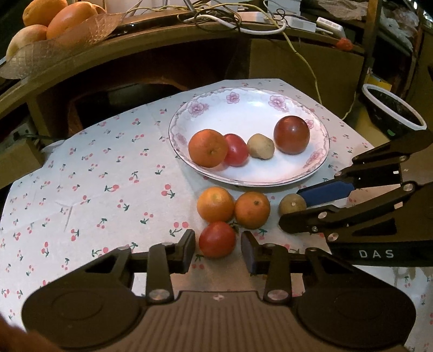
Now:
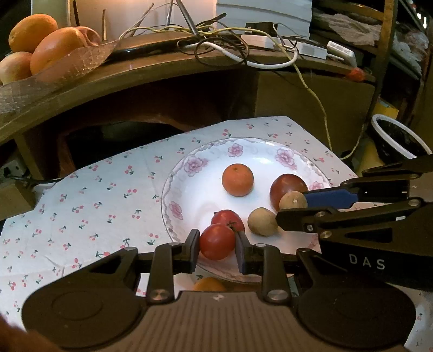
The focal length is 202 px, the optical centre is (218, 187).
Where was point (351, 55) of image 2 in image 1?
[340, 29]
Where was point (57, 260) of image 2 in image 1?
[65, 201]
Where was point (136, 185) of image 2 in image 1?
[143, 132]
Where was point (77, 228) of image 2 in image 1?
[87, 172]
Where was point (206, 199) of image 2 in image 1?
hidden
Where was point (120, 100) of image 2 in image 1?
[125, 68]
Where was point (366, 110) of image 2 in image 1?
[357, 79]
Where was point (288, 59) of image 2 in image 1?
[277, 27]
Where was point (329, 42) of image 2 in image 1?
[319, 18]
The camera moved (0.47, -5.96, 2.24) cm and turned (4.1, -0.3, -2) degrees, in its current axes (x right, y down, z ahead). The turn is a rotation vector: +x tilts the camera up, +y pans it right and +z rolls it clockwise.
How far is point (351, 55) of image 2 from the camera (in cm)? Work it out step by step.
In image 1: (340, 29)
Lens distortion: too large to triangulate
Depth ~ 41.2 cm
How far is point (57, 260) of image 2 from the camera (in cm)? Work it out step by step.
In image 1: (65, 201)
Lens distortion: too large to triangulate
Depth ~ 16.5 cm
